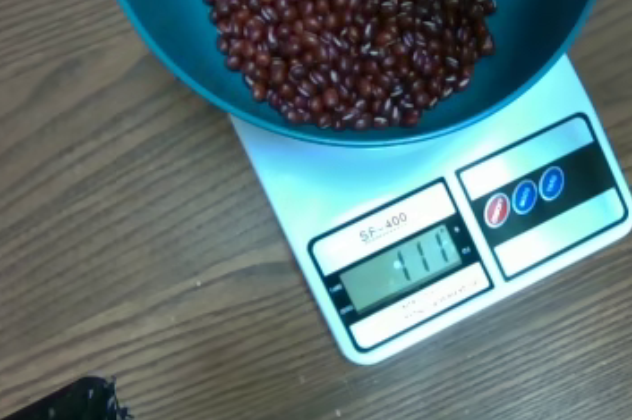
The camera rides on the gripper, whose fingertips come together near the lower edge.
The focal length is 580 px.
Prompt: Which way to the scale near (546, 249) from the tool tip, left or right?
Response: I'd say right.

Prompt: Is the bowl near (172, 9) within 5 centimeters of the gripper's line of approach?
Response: no

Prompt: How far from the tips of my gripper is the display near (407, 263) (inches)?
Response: My estimate: 6.5 inches.

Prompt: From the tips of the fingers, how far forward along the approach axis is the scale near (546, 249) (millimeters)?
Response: 162 millimeters from the fingertips.

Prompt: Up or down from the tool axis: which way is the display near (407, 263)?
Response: The gripper should go down.

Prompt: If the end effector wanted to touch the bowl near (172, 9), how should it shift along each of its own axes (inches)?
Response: The hand-frame displacement from the fingertips to the bowl near (172, 9) is 3.3 inches to the left, 1.7 inches up and 6.0 inches forward.

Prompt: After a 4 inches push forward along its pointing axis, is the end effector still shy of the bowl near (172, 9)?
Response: yes

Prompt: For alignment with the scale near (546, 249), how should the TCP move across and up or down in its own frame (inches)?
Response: Move the gripper 2.6 inches to the right and 2.5 inches down.

